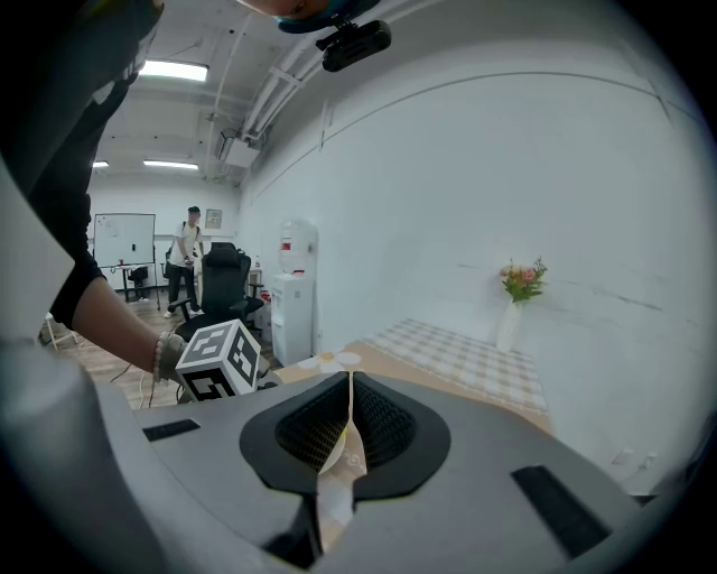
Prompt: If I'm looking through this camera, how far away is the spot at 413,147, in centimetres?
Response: roughly 76.7cm

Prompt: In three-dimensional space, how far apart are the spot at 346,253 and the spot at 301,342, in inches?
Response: roughly 38.4in

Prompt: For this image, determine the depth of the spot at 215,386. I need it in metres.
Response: roughly 0.119m

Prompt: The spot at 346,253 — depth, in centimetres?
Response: roughly 121.5cm

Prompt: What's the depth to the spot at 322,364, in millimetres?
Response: roughly 439mm

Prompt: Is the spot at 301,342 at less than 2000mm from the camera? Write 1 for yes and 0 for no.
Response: 1

